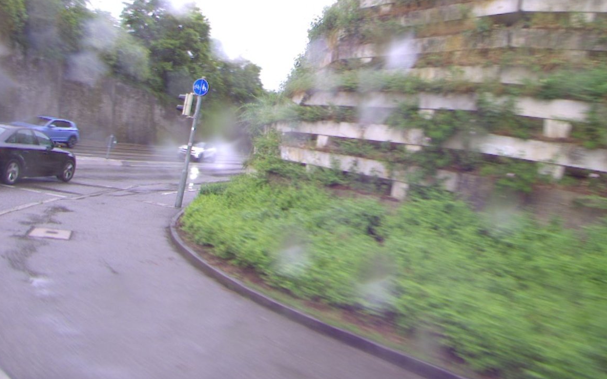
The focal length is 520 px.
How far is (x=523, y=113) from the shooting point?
271 inches

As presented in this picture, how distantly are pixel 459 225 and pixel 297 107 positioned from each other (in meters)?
5.22

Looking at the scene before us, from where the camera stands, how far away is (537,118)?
685cm

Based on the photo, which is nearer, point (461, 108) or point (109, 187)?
point (461, 108)

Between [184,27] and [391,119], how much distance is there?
46.7 meters

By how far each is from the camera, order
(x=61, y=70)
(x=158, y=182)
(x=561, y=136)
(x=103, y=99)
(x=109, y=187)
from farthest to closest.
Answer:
(x=103, y=99), (x=61, y=70), (x=158, y=182), (x=109, y=187), (x=561, y=136)

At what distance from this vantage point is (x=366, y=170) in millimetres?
8633

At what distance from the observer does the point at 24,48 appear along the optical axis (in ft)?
106

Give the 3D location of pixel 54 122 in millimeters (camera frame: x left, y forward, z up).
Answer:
(13818, 29957, 3678)

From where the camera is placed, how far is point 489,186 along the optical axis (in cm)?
680

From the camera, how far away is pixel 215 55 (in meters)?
61.9

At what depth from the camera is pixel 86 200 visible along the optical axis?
12379 millimetres

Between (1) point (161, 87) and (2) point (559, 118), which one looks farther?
(1) point (161, 87)

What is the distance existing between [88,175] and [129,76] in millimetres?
26966

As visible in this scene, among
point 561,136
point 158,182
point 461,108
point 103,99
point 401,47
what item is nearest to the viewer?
point 561,136

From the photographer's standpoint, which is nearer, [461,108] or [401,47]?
[461,108]

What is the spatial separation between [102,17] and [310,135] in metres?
37.8

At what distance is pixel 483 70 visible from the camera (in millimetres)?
7696

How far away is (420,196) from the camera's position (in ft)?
24.0

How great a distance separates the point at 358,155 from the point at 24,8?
30121 millimetres

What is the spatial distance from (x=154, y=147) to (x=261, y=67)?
96.3 feet

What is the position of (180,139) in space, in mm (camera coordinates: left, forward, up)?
(12040, 52137, 4775)

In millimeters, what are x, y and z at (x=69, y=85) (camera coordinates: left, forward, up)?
(15973, 36438, 6934)
